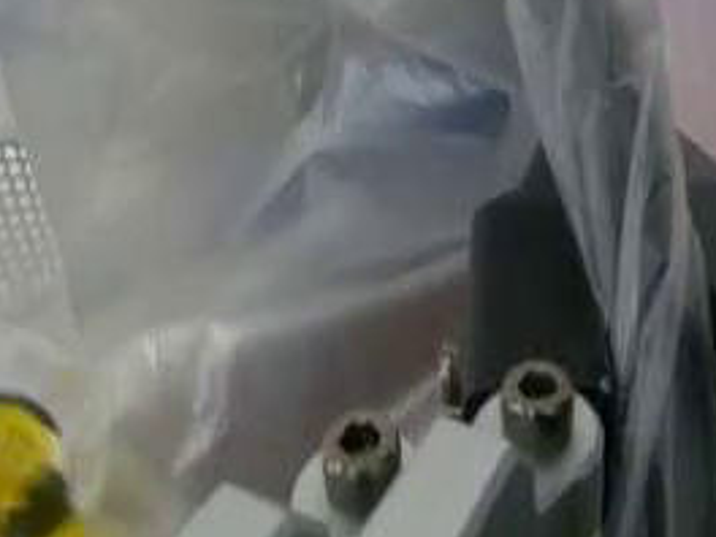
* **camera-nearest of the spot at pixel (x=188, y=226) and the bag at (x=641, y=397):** the bag at (x=641, y=397)
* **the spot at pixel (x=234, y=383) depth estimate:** 18 cm
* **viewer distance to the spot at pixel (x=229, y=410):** 18 cm
